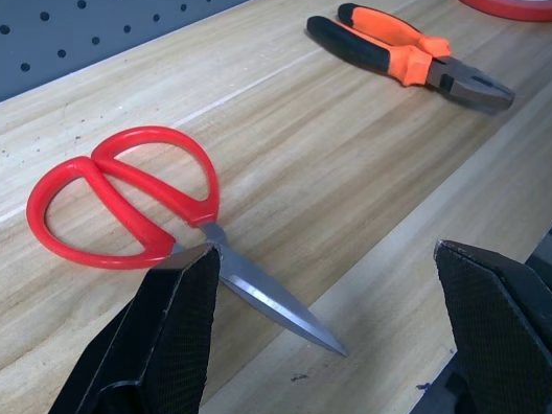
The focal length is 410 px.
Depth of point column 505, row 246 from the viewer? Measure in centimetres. 18.2 centimetres
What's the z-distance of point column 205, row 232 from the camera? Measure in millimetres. 191 millimetres
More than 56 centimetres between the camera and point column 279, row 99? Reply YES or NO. NO
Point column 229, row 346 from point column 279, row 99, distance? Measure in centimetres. 16.2 centimetres
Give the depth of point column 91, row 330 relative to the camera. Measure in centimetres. 16.1 centimetres
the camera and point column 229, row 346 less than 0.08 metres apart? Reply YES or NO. NO
